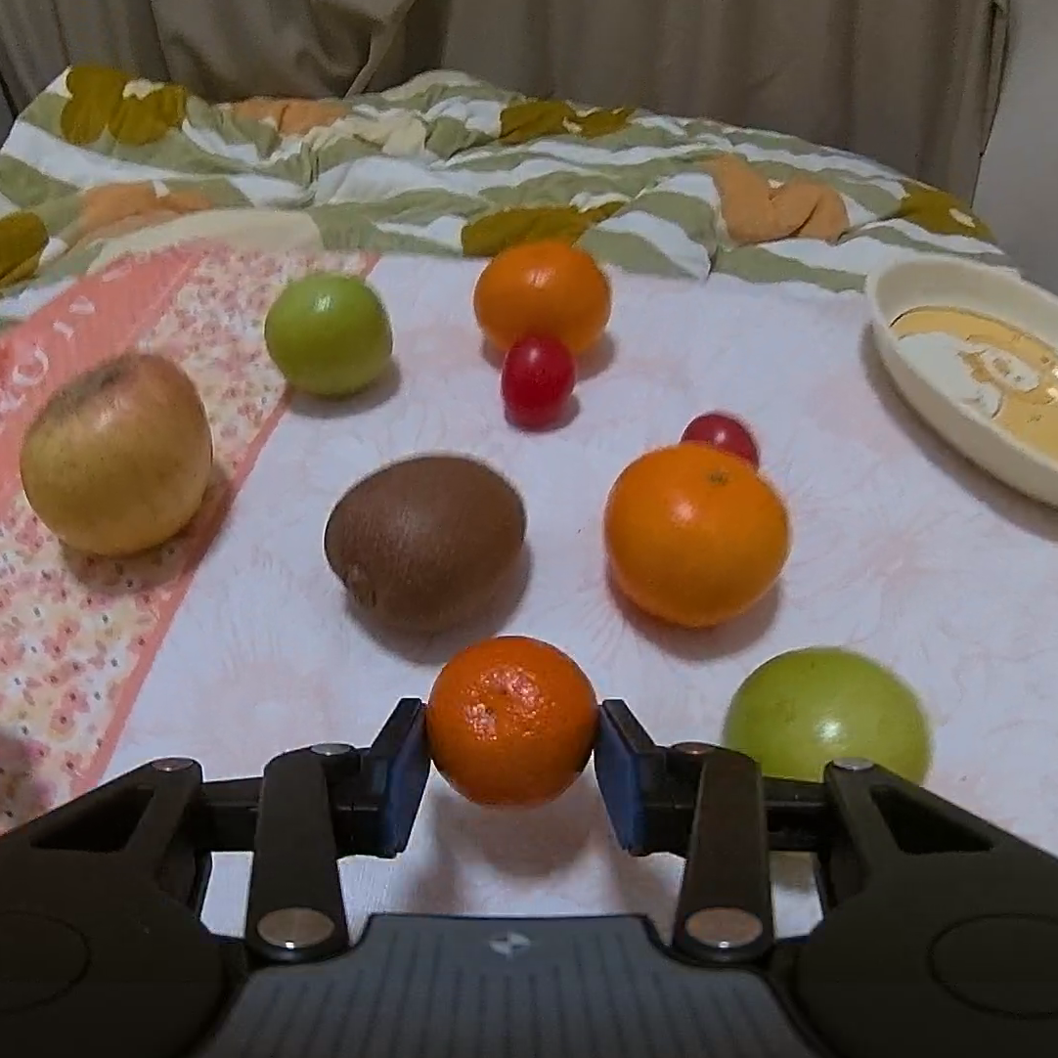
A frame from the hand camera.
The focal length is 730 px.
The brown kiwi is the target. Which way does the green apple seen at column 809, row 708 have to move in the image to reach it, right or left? left
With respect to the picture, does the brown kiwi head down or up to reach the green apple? down
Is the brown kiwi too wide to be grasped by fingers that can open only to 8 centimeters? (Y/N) N
